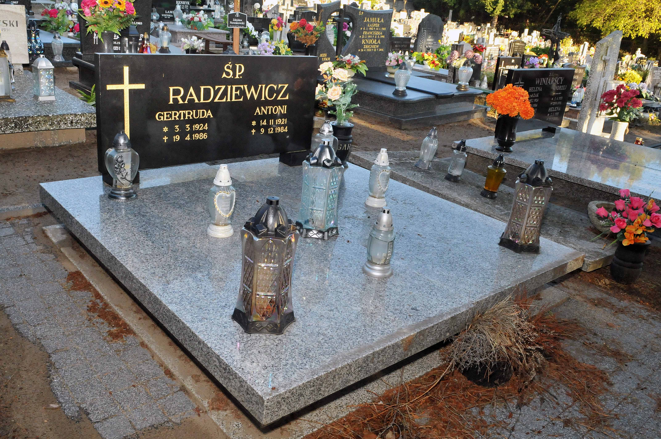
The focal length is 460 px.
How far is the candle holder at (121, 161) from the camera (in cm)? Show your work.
Edges: (121, 130), (121, 200)
Physical span ≈ 33.2 cm
Span in pixels = 200 − 130 = 70 px
Distance = focal length × physical span / span in pixels = 460 × 33.2 / 70 = 218.2 cm
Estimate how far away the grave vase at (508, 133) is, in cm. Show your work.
Edges: (507, 114), (501, 151)
Physical span ≈ 23.4 cm
Span in pixels = √((507 − 501)² + (151 − 114)²) = 37 px
Distance = focal length × physical span / span in pixels = 460 × 23.4 / 37 = 290.9 cm
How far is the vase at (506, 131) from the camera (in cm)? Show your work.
Edges: (507, 114), (501, 151)
Physical span ≈ 23.3 cm
Span in pixels = √((507 − 501)² + (151 − 114)²) = 37 px
Distance = focal length × physical span / span in pixels = 460 × 23.3 / 37 = 289.7 cm
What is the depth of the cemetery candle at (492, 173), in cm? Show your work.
Edges: (502, 154), (489, 198)
Physical span ≈ 26.0 cm
Span in pixels = √((502 − 489)² + (198 − 154)²) = 46 px
Distance = focal length × physical span / span in pixels = 460 × 26.0 / 46 = 260.0 cm
